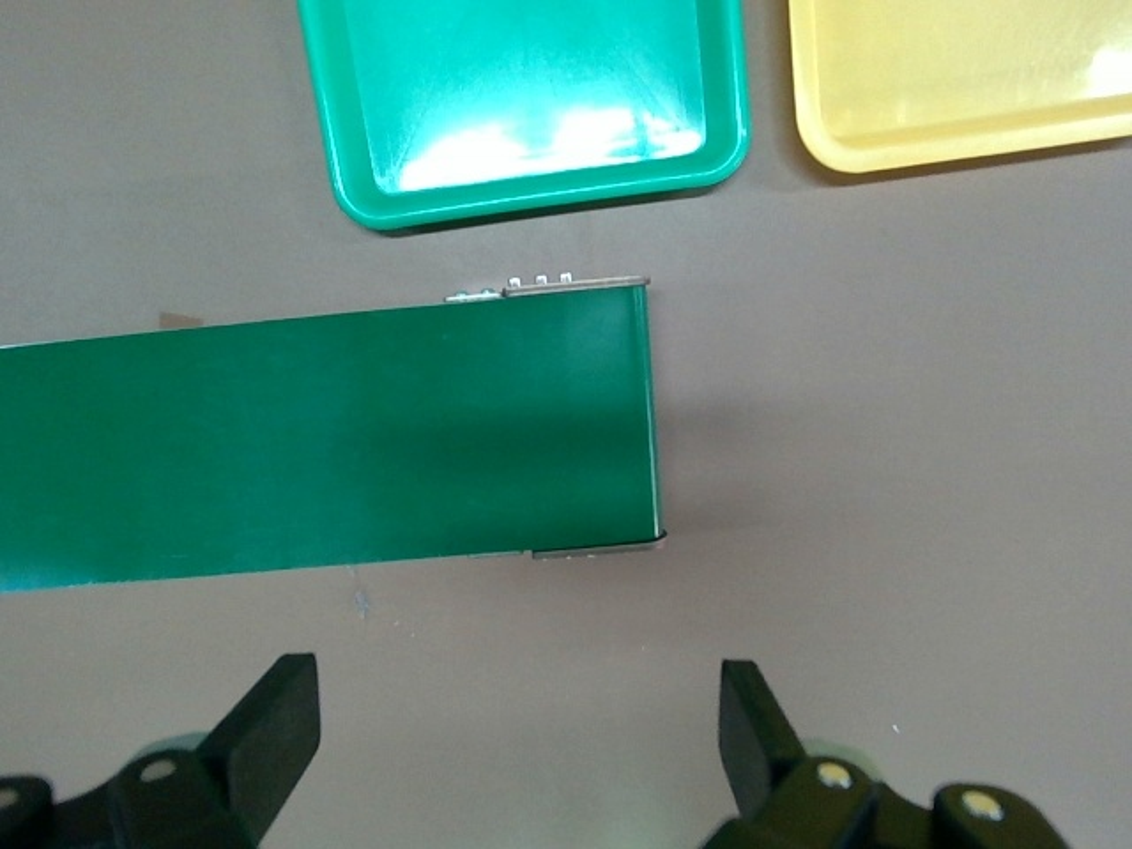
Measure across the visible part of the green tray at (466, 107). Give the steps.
Physical size ≈ 25.4 cm
Opposite edges: (319, 114), (747, 114)
Size in the image = 747 − 319 = 428 px
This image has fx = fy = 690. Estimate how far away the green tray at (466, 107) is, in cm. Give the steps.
Distance = focal length × physical size / size in the image = 690 × 25.4 / 428 = 40.9 cm
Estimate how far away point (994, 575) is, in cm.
48.6
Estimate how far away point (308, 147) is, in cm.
43.0
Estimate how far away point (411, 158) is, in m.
0.430
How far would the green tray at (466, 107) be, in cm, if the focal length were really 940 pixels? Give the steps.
Distance = focal length × physical size / size in the image = 940 × 25.4 / 428 = 55.8 cm
